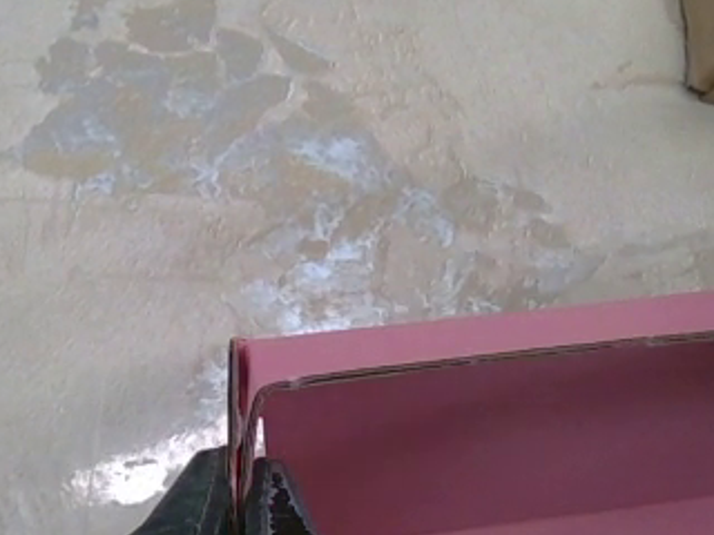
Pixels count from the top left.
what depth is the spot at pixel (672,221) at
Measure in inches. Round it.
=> Estimated at 11 in.
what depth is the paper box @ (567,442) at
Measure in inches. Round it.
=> Estimated at 7 in.
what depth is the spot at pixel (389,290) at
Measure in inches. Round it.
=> Estimated at 10 in.
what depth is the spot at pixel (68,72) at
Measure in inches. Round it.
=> Estimated at 10 in.
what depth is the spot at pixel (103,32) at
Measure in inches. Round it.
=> Estimated at 10 in.
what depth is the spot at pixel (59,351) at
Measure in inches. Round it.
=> Estimated at 9 in.
